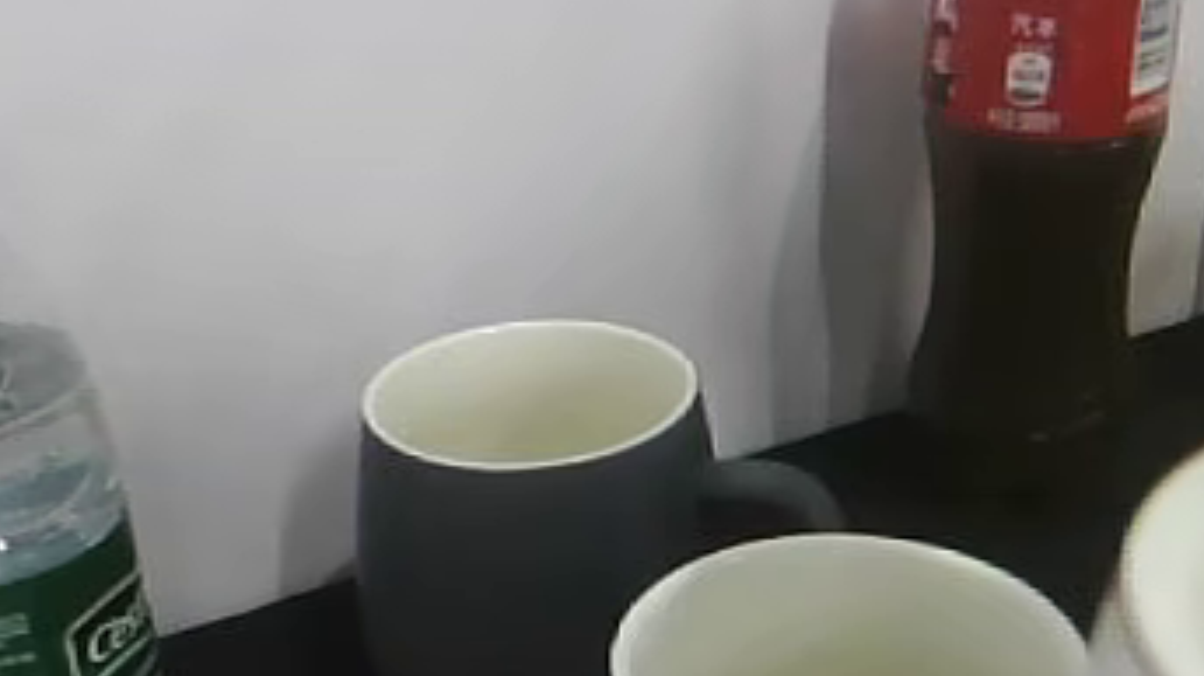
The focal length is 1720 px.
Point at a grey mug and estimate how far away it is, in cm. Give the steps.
Location: (544, 474)
Edges: (364, 615), (697, 388)
Size in pixels = sqrt((697 - 364)^2 + (615 - 388)^2) = 403 px
Actual size: about 9.6 cm
Distance from the camera = focal length * actual size / size in pixels = 1720 * 9.6 / 403 = 41.0 cm
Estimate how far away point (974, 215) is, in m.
0.47
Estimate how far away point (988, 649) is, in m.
0.31
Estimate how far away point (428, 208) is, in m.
0.45
